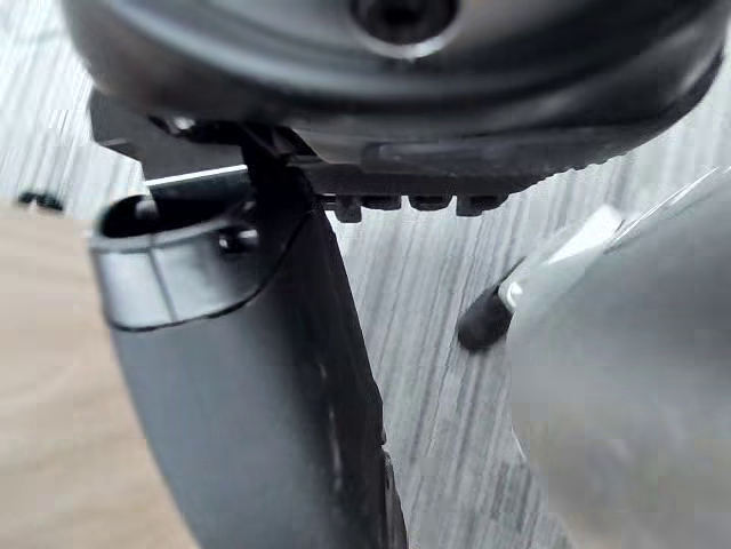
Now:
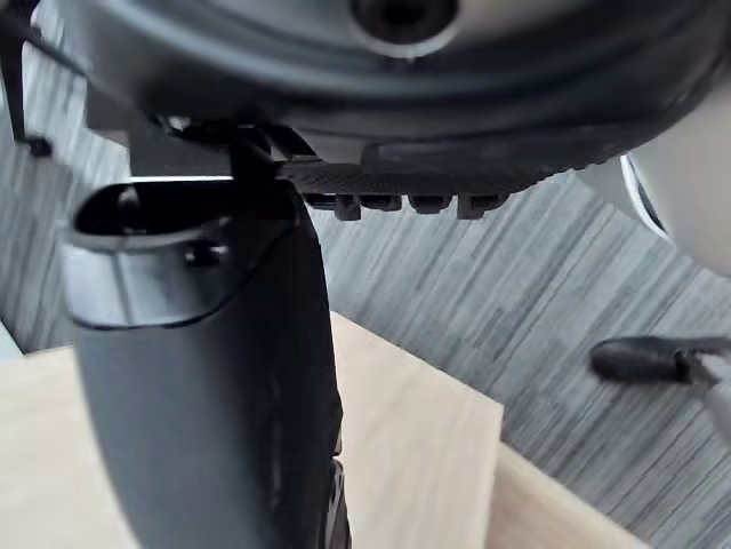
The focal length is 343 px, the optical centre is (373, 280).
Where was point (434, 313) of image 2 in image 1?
[425, 464]
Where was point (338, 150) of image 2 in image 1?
on the gripper
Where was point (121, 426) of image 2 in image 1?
moved
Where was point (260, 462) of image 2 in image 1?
on the gripper
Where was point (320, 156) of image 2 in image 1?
on the gripper
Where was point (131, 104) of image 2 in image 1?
on the gripper
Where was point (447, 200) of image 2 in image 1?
on the gripper
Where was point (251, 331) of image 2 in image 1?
on the gripper
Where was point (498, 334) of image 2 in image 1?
[497, 477]
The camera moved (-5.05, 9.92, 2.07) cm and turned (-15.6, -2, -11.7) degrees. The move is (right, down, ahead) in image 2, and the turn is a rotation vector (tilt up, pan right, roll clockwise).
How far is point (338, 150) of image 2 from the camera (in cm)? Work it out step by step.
Same point in image 1: it moves with the camera, so can't triangulate
Estimated depth ≈ 5.8 cm
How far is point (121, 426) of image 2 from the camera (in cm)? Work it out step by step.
Same point in image 1: it moved, so can't triangulate
Estimated depth ≈ 4.9 cm
